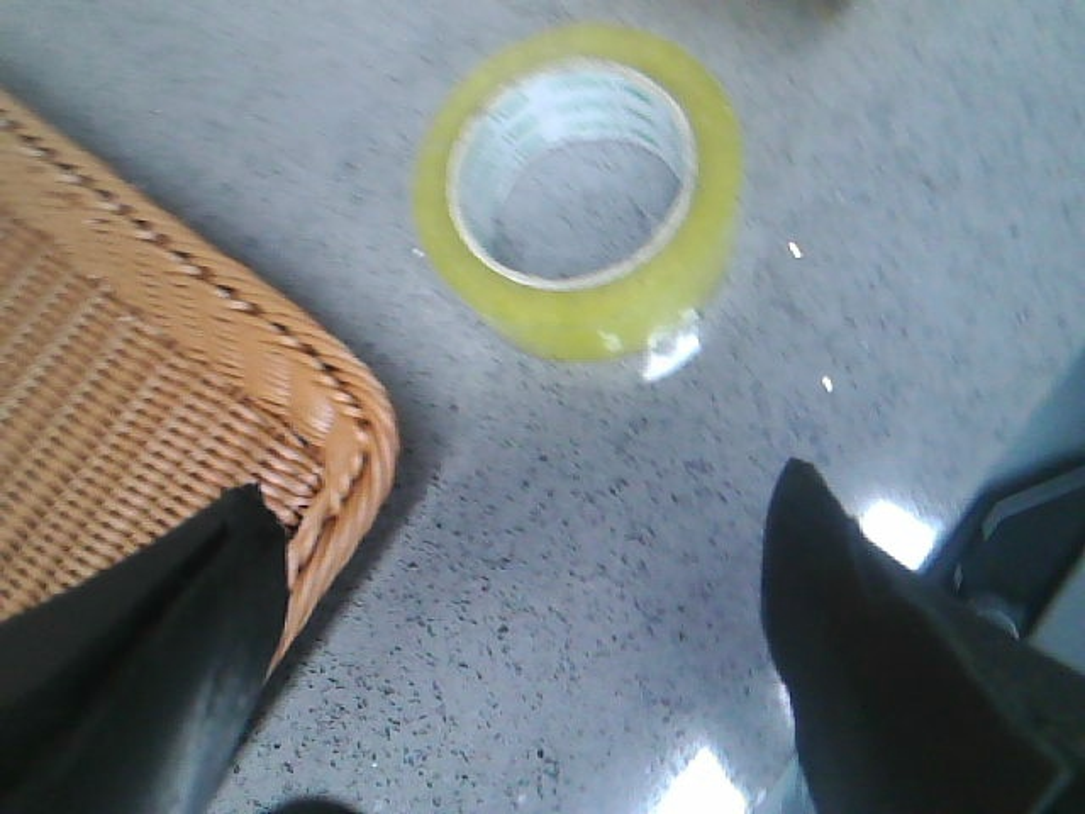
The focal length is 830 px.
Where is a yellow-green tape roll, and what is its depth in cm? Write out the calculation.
Position in the image: (582, 83)
Endpoints: (416, 192), (738, 192)
Size in pixels = 738 - 416 = 322 px
Actual size ≈ 10.7 cm
Depth = focal length · actual size / size in pixels = 830 · 10.7 / 322 = 27.6 cm
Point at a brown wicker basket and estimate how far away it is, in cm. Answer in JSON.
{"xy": [166, 380], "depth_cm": 32.8}
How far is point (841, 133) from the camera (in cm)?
30.6
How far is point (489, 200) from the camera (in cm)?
31.8
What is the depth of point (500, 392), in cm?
31.1
